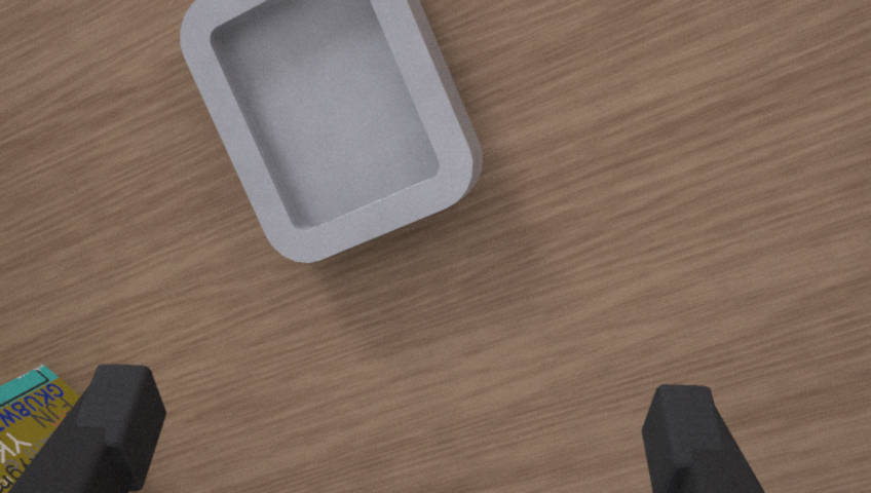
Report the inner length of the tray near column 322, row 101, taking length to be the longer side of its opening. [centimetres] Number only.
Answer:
6
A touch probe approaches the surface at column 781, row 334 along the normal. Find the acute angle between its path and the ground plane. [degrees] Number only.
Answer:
90
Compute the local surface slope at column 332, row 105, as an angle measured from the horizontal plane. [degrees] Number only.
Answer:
0
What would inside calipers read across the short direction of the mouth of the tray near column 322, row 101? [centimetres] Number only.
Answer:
5
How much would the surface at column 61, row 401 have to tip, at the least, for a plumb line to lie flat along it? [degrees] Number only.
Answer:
0
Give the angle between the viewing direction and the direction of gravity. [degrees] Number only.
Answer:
17
